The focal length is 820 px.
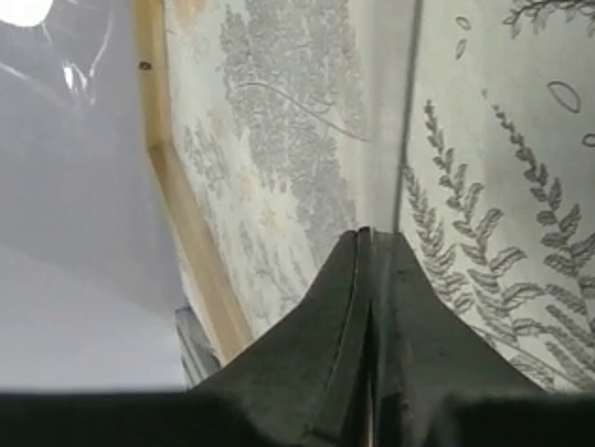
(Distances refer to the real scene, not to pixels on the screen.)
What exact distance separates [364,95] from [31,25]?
0.400m

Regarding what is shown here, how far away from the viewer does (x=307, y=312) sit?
104 mm

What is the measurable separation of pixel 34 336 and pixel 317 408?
23.34 inches

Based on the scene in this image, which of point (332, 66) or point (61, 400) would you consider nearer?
point (61, 400)

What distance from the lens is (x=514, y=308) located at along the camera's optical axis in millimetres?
163

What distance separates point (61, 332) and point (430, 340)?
1.903 feet

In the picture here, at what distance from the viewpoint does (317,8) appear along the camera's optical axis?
23.2 cm

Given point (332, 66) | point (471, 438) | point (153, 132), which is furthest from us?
point (153, 132)

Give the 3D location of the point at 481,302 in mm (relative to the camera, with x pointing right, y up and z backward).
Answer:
(40, -17, -176)

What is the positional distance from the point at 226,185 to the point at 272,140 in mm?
96

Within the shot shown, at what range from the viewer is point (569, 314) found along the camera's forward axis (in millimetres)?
145

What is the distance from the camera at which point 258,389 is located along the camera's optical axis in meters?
0.080

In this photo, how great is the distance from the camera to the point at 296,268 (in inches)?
12.16

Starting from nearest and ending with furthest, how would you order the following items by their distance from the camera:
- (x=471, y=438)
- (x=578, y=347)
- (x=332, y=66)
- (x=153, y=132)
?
(x=471, y=438) → (x=578, y=347) → (x=332, y=66) → (x=153, y=132)

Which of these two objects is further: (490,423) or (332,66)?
(332,66)

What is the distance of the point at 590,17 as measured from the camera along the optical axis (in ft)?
0.398

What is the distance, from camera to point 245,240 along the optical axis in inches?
14.86

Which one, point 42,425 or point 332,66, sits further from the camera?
point 332,66

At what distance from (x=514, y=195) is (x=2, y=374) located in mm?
555

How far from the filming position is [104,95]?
580 millimetres

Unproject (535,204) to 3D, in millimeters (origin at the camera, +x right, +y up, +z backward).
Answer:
(44, 3, -148)

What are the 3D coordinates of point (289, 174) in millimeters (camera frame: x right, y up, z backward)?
(-2, 18, -291)

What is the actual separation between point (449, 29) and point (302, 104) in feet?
0.343
